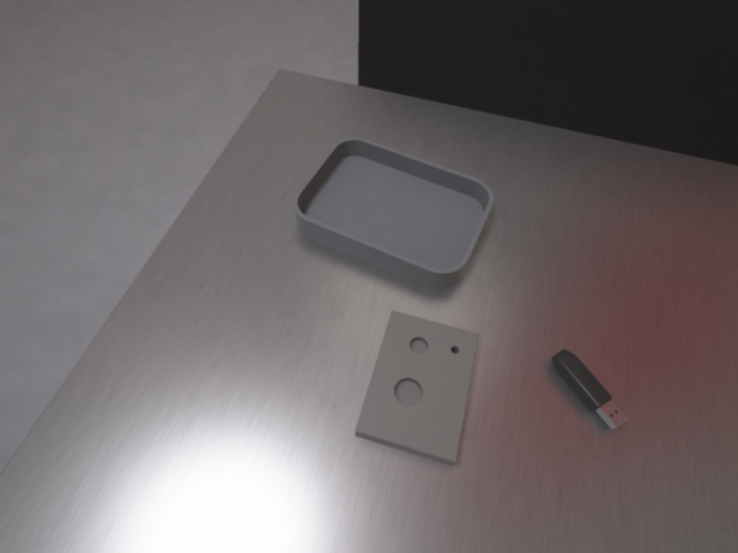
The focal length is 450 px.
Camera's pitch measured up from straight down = 32°
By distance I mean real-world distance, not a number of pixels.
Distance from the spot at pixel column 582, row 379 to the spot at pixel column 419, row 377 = 88 millimetres
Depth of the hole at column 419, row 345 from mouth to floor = 4 millimetres
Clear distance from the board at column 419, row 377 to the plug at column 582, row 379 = 43 millimetres
